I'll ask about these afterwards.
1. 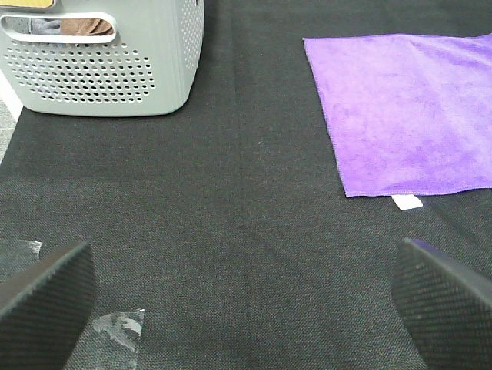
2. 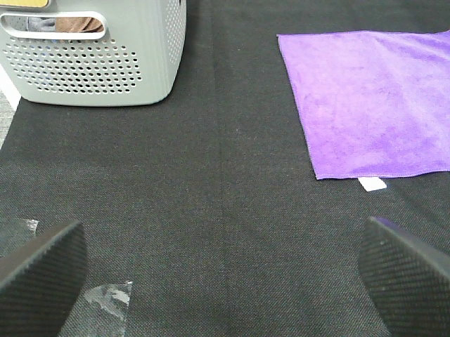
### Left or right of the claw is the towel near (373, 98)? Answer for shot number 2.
Right.

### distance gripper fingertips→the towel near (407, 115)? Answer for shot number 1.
Approx. 39.0 centimeters.

